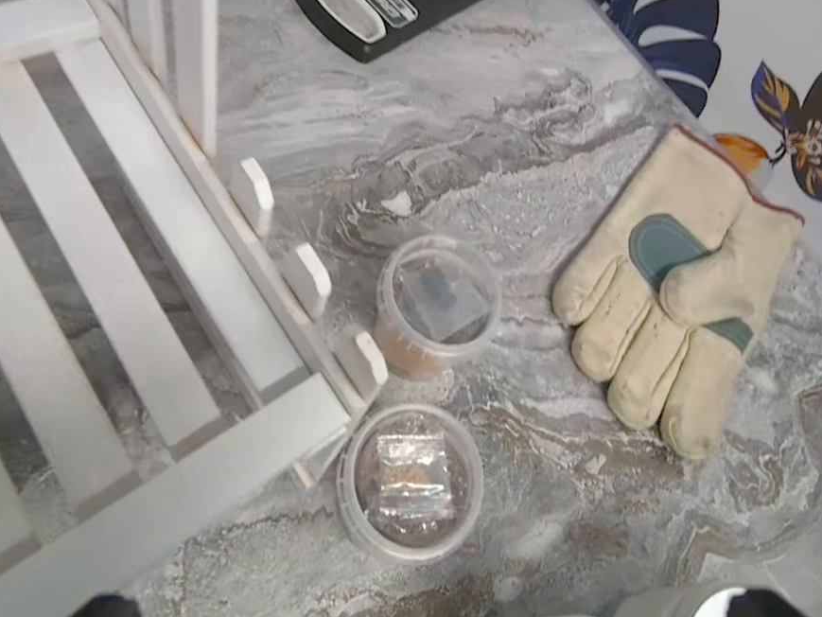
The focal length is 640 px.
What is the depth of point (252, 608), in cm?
31.0
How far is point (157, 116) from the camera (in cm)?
25.5
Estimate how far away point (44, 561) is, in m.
0.178
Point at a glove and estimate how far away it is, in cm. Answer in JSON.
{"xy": [667, 286], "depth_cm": 45.1}
